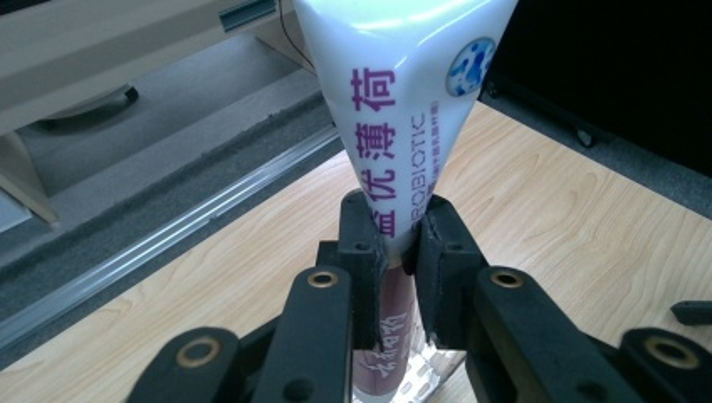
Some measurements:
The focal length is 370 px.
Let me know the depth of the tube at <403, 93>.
0.063 m
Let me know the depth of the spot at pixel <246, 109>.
1.547 m
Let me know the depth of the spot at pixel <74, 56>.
1.028 m
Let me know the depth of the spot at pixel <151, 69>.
1.179 m
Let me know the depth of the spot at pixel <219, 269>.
0.380 m
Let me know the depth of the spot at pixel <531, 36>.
1.177 m
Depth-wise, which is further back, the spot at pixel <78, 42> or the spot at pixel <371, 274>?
the spot at pixel <78, 42>
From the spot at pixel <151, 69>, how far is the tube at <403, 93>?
1.367 m
